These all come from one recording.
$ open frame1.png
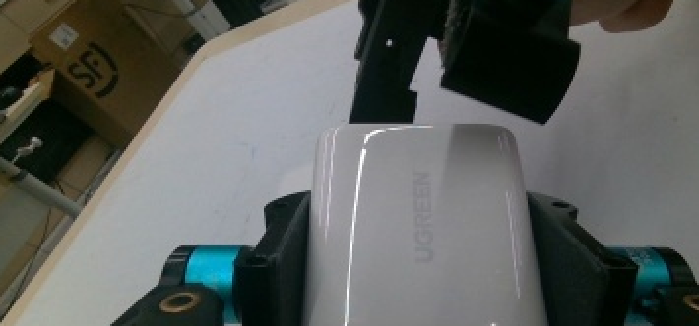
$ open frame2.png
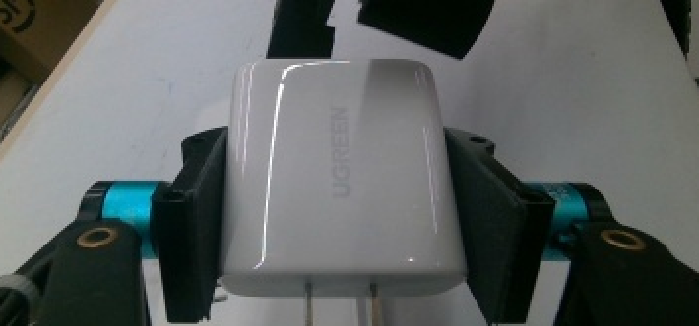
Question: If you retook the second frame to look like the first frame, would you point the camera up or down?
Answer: up

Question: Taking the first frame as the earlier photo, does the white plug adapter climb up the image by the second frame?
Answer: yes

